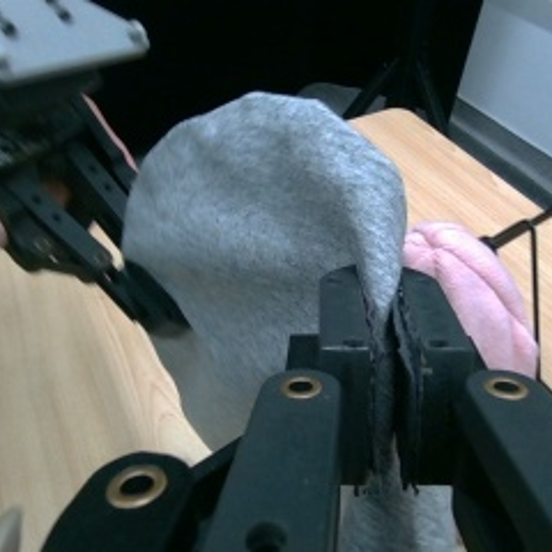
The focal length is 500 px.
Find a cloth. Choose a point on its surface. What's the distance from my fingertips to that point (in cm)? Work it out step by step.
Where the fingertips would meet: pixel (372, 305), depth ≈ 11.2 cm
Cloth: pixel (447, 254), depth ≈ 25.2 cm
Ahead = object depth - fingertip depth = 25.2 - 11.2 = 14.0 cm
Right of the fingertips ≈ 4.9 cm
Down from the fingertips ≈ -1.7 cm
Total distance = √(ahead² + right² + down²) = √(14.0² + 4.9² + (-1.7)²) = 14.9 cm
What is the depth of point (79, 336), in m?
0.436
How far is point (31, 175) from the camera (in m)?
0.201
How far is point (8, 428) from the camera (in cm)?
37.6
